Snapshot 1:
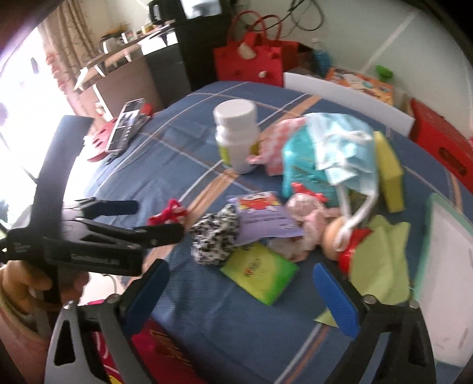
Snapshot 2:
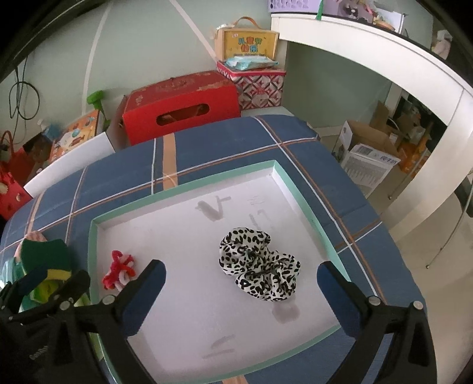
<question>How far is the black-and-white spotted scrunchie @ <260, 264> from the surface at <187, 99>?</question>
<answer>45.1 centimeters</answer>
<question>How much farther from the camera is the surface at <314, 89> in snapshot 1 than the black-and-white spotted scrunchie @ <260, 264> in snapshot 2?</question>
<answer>23.0 centimeters</answer>
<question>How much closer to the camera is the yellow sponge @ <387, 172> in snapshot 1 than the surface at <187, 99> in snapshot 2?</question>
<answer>27.5 centimeters</answer>
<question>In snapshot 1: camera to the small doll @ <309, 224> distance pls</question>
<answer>17.1 centimeters</answer>
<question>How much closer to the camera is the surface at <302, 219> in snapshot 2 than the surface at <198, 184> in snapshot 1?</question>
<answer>3.4 centimeters</answer>
